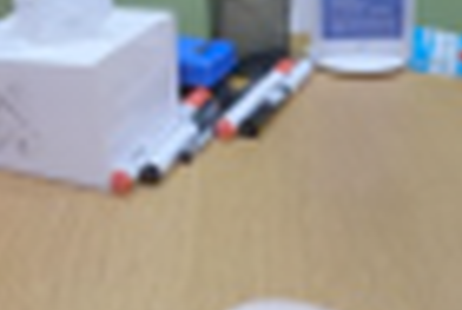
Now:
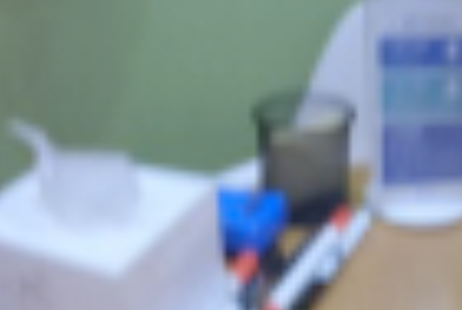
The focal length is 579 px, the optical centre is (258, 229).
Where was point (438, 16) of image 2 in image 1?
out of view
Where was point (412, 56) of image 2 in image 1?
out of view
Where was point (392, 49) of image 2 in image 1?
out of view
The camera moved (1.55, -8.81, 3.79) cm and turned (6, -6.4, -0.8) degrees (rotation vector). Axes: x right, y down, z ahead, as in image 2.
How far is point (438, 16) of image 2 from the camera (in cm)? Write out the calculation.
In image 1: out of view, so can't triangulate
Estimated depth ≈ 43.1 cm
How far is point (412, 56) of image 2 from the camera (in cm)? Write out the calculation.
In image 1: out of view, so can't triangulate
Estimated depth ≈ 44.6 cm
